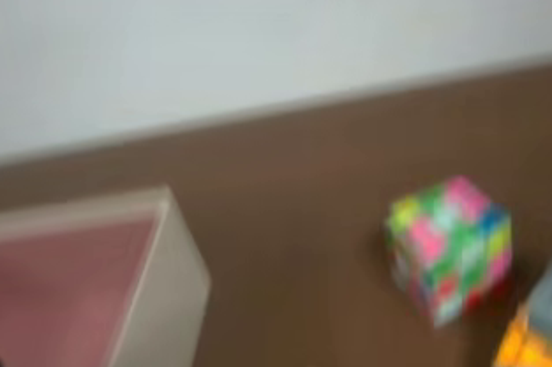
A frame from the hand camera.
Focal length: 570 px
Q1. Estimate the multicoloured puzzle cube seen at (447, 226)'s real width, not how big it looks in the image. Use cm. Reply in plain English.
A1. For the multicoloured puzzle cube seen at (447, 226), the width is 8.1 centimeters.

